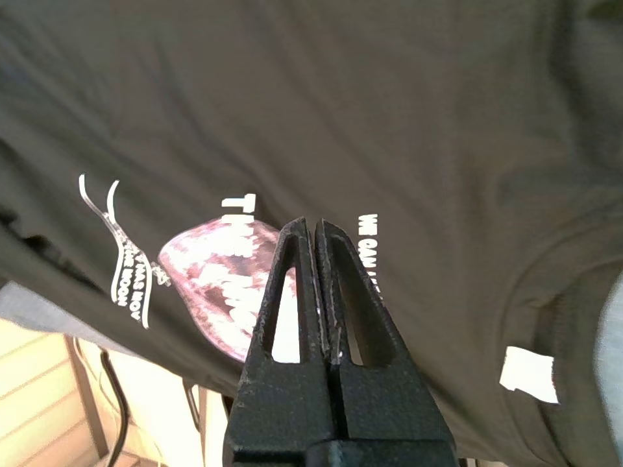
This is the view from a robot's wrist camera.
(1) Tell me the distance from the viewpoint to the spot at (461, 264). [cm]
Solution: 22.1 cm
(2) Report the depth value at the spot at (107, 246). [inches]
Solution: 12.5 in
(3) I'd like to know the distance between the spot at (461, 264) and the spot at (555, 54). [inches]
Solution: 4.0 in
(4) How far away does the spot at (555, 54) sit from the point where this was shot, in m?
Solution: 0.182 m
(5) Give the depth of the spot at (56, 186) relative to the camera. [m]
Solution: 0.315 m
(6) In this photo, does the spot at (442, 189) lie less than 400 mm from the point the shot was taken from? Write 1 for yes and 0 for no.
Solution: 1
